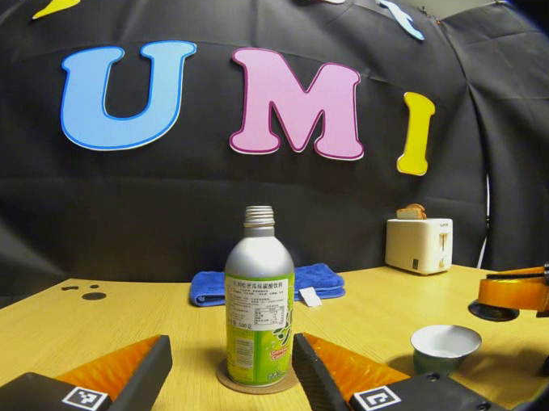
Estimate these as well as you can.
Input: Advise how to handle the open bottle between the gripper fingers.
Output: Keep it upright and grip it gently
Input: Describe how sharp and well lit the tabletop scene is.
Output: The scene is well lit and mostly in clear focus.
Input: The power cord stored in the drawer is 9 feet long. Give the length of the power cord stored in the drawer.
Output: 9 feet
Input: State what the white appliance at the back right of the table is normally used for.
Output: Toasting bread
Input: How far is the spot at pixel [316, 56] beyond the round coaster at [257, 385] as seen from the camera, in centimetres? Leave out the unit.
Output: 35
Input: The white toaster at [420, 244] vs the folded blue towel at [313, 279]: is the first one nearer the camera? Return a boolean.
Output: False
